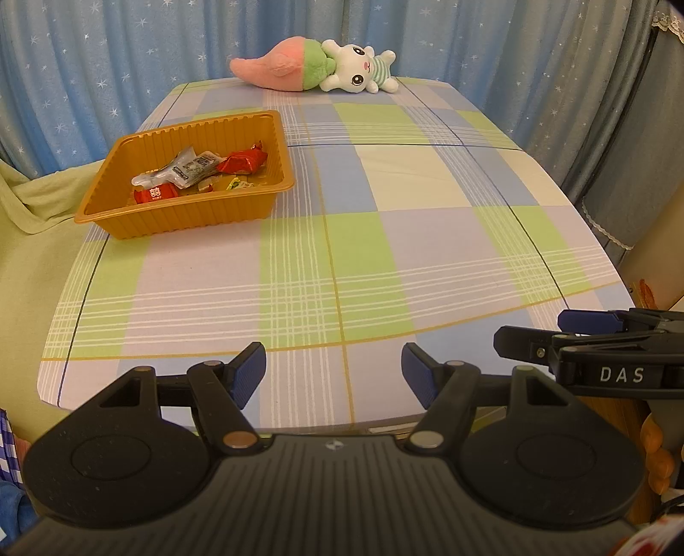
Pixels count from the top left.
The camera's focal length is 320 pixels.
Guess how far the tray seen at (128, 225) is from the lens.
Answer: 32.7 cm
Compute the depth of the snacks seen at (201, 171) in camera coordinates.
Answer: 41.0 cm
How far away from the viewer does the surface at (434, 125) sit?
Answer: 59.5 cm
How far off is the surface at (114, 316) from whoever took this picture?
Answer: 28.9 cm
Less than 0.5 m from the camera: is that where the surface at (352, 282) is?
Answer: Yes
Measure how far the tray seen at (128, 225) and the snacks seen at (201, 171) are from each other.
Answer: 13.4 cm
